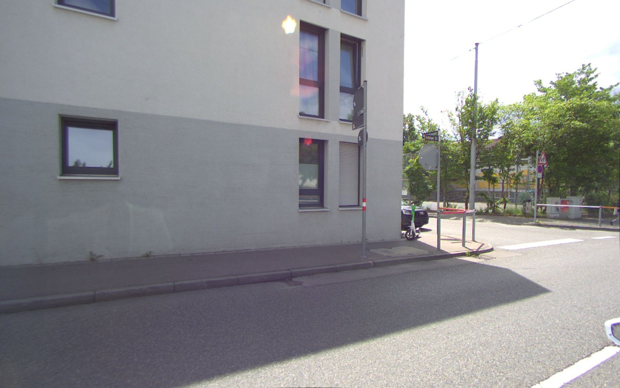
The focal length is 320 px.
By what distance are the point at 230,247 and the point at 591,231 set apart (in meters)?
15.3

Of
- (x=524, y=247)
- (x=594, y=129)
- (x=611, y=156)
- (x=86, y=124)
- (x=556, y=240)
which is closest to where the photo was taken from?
(x=86, y=124)

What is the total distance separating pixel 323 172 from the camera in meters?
8.55

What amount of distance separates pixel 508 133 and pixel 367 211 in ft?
52.9

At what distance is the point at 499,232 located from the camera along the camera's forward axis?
12806 mm

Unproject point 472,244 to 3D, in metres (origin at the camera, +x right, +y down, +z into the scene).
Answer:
(4.67, 1.34, 9.27)

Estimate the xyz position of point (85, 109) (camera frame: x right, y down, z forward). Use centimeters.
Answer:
(-415, -153, 580)

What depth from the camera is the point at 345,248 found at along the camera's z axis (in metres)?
7.73

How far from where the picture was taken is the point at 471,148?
2129 centimetres

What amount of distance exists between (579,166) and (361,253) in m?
21.8

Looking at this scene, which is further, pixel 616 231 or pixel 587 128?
pixel 587 128

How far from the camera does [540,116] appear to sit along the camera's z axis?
19.8 metres

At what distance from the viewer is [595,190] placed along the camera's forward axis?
1223 inches

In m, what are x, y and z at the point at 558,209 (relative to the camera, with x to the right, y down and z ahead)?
(16.93, 0.86, 21.90)

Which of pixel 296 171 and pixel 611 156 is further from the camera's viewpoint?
pixel 611 156

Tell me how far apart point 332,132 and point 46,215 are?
20.8ft

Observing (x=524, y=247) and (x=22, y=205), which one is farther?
(x=524, y=247)

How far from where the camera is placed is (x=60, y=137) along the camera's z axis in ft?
19.2

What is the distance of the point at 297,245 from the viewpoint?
7.86 meters

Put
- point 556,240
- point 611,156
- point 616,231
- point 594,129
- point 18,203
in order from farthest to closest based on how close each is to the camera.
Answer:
point 611,156, point 594,129, point 616,231, point 556,240, point 18,203

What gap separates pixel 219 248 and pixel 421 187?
67.8 ft

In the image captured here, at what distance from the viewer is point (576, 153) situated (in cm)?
2191

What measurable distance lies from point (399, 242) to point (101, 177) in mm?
7331
